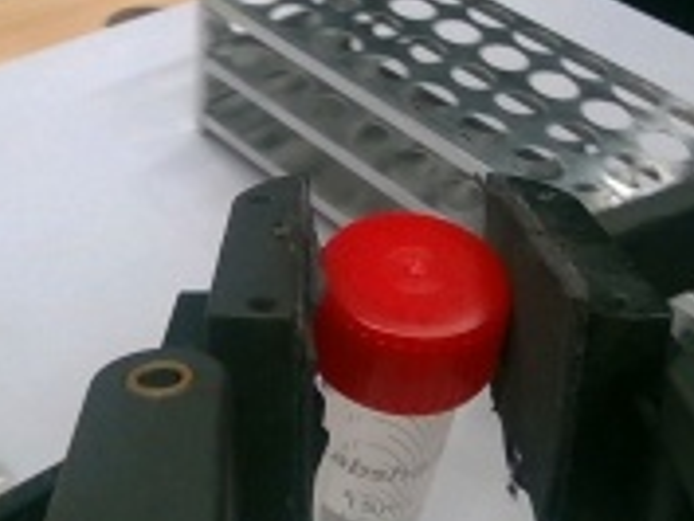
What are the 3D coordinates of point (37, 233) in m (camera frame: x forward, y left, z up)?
(0.331, 0.123, 0.011)

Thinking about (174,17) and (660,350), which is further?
(174,17)

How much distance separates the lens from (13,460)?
0.26 meters

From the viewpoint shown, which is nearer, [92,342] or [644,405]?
[644,405]

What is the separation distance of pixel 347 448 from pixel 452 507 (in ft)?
0.58

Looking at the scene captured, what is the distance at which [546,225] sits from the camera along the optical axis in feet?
0.32

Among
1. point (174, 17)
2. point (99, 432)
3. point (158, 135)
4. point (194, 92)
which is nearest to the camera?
point (99, 432)

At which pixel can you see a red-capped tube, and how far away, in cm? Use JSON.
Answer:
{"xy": [382, 428], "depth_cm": 10.1}

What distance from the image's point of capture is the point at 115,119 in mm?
390

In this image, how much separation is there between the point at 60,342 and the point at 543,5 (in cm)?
37.4

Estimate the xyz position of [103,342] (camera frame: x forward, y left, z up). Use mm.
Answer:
(299, 86, -29)

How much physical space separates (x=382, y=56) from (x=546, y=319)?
249mm

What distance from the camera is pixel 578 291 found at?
82 millimetres

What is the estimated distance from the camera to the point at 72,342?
29.7cm

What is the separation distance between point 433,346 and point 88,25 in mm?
444

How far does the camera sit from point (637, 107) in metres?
0.32

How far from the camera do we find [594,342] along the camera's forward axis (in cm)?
7.9

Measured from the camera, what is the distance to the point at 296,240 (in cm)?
9.3

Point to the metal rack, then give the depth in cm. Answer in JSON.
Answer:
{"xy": [460, 76], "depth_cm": 32.4}
